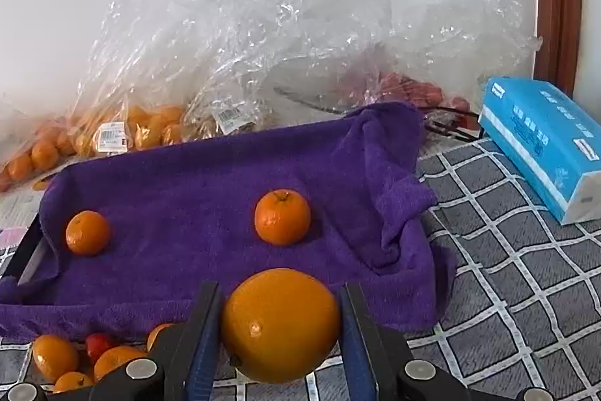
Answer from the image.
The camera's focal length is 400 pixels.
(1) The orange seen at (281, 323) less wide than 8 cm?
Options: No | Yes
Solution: Yes
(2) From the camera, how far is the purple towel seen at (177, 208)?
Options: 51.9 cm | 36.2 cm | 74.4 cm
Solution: 36.2 cm
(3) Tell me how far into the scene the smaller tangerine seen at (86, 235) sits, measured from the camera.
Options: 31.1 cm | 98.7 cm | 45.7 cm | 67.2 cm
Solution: 31.1 cm
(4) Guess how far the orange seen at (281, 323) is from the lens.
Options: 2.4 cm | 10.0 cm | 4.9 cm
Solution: 10.0 cm
